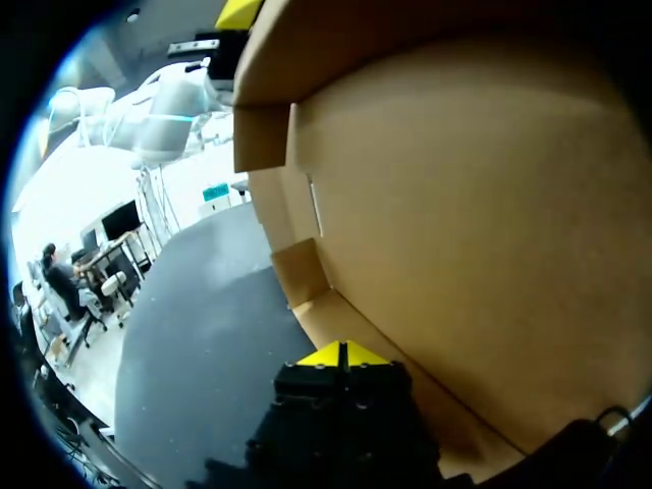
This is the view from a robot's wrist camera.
Out of the spot at pixel (235, 177) and the broad panel at (469, 204), closest to the camera is the broad panel at (469, 204).
The spot at pixel (318, 228) appears at a camera distance of 0.14 m.
Of the spot at pixel (506, 379) and the spot at pixel (343, 319), the more distant from the viewpoint is the spot at pixel (343, 319).
Ranking the spot at pixel (254, 381) and the spot at pixel (440, 147) by depth, the farther comes out as the spot at pixel (254, 381).
The 3D distance between the spot at pixel (254, 381) and the spot at pixel (318, 228) comes to 0.11 m.
The direct distance between the spot at pixel (247, 166) and the broad panel at (469, 204) works out to 0.12 m.
Along the camera's viewing axis, the spot at pixel (247, 166) is 0.12 m out.
Measured point to point, the spot at pixel (343, 319) and the spot at pixel (506, 379) are 0.11 m apart.
